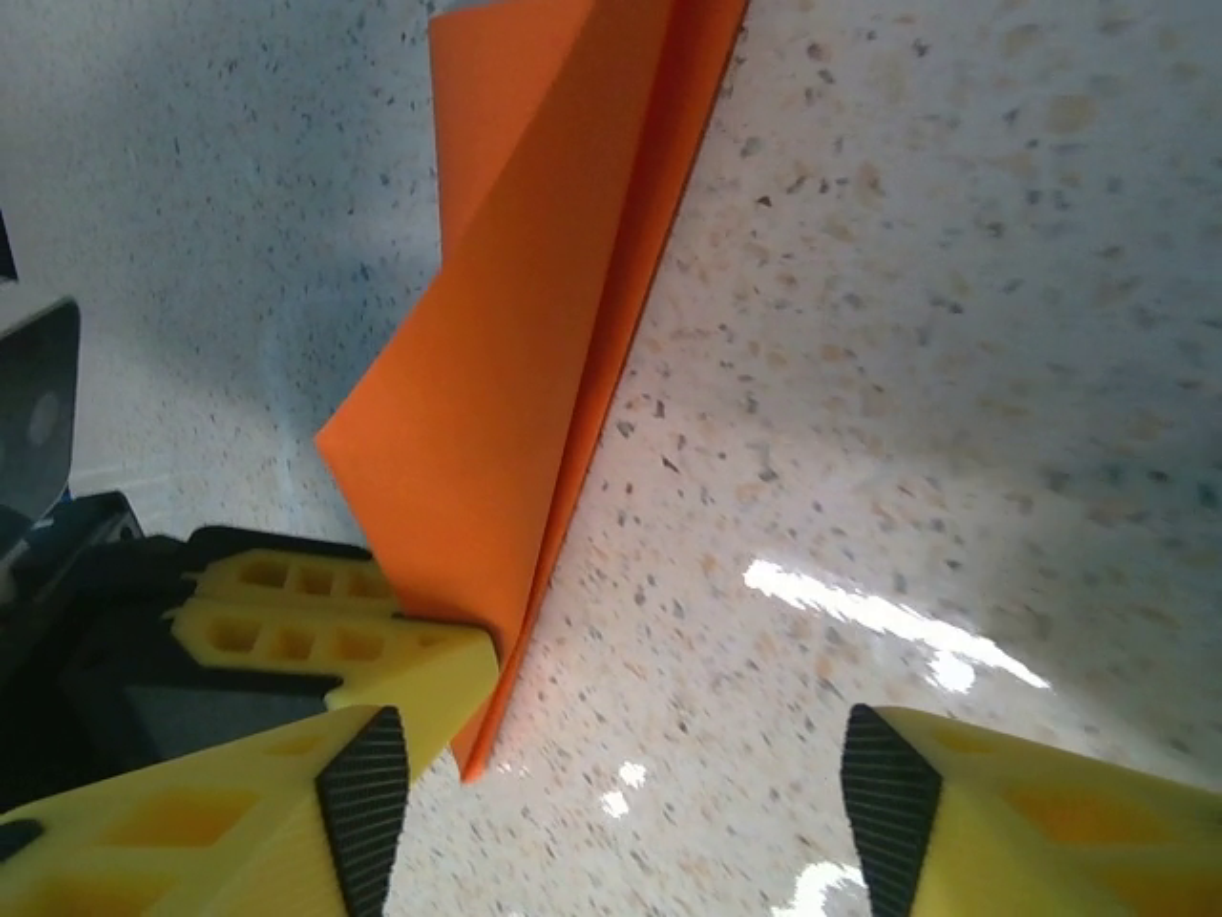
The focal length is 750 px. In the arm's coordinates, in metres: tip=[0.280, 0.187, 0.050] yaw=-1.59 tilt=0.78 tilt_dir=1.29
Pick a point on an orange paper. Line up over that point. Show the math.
Orange paper: at (575, 104)
Going straight down, the gripper lands at: (807, 620)
Offset right in the image ≈ -0.030 m
Offset up in the image ≈ 0.079 m
Image right, in the arm's axes = (cos(yaw), sin(yaw)) = (cos(-1.59), sin(-1.59)) = (-0.019, -1.000)
Image up, in the arm's axes = (-sin(yaw), cos(yaw)) = (1.000, -0.019)
Move = offset right · image right + offset up · image up = -0.030 · (-0.019, -1.000) + 0.079 · (1.000, -0.019) = (0.080, 0.028) m
Target = tip + move = (0.280, 0.187) + (0.080, 0.028) = (0.360, 0.215) m
Length of the move = √(0.080² + 0.028²) = 0.085 m
Lined up before moving (within 0.02 m)? 0.085 ≥ 0.02, so no
